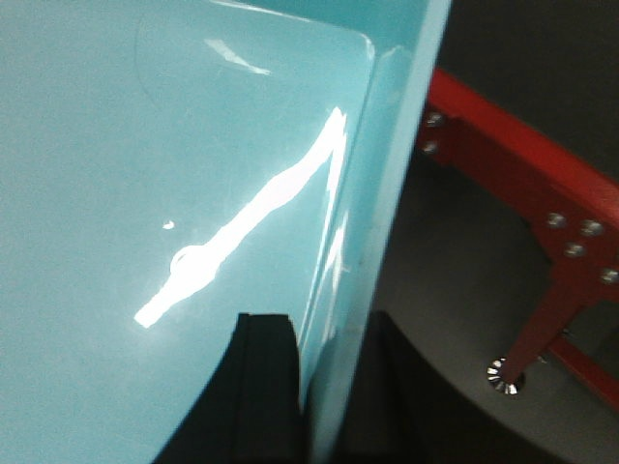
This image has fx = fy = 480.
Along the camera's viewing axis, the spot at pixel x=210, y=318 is 17.6 cm out.
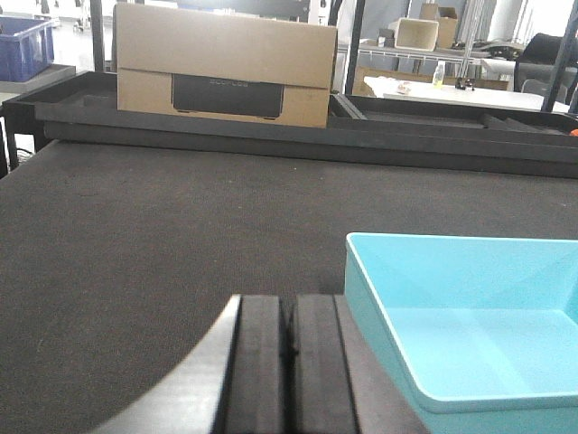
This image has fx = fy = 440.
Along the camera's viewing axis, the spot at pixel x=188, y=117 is 96.9 cm out.
